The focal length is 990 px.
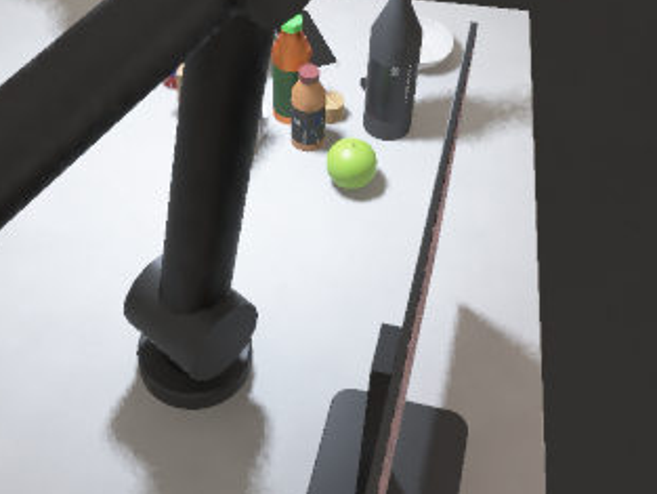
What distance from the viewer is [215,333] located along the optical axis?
1.14m

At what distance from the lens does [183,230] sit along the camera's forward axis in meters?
1.06

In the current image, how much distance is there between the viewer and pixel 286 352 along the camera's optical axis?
1.29 meters

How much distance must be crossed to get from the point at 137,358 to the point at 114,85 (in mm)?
533

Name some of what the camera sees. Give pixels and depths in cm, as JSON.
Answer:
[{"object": "monitor", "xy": [416, 461], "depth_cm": 118.7}, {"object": "bottle", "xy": [393, 59], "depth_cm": 140.2}]

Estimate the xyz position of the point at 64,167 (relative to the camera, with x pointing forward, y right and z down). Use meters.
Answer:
(0.779, -0.208, -0.063)

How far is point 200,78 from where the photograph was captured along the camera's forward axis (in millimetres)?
933

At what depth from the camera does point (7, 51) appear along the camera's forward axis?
1.63m

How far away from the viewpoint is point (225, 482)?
46.22 inches

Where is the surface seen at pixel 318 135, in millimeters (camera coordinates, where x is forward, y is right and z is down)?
(1489, -16, -168)

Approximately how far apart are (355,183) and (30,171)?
0.73 meters

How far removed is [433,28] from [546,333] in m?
0.94

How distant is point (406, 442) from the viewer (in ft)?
3.94

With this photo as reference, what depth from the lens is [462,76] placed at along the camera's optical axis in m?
0.96
